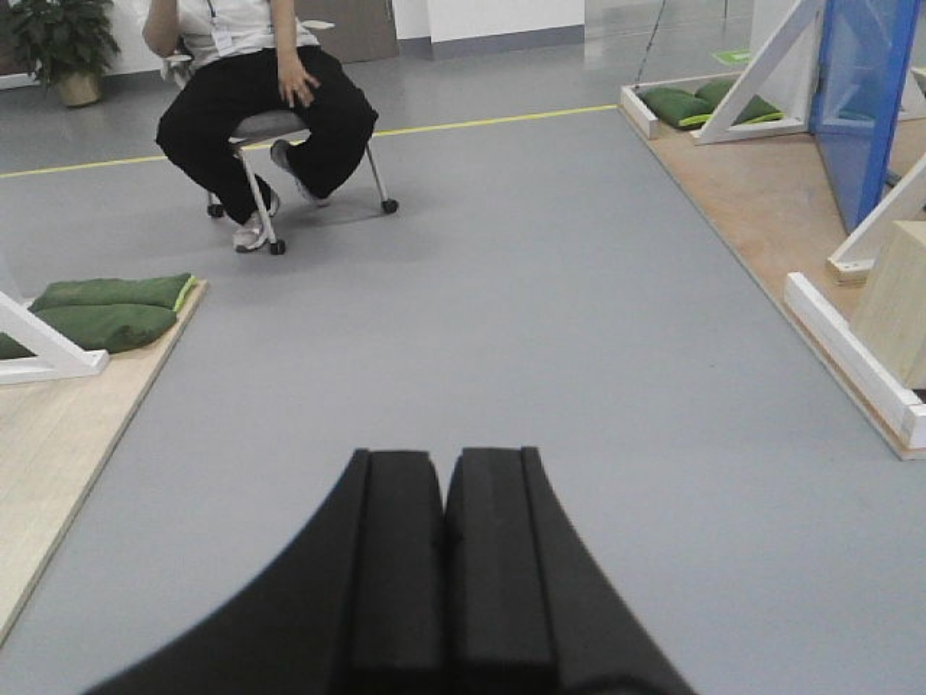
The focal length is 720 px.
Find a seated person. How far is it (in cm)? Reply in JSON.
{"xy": [261, 86], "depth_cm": 213.4}
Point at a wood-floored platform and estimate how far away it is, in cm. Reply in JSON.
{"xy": [753, 219], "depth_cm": 214.2}
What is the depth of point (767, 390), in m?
1.492
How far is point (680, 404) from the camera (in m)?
1.482
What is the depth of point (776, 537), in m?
1.172
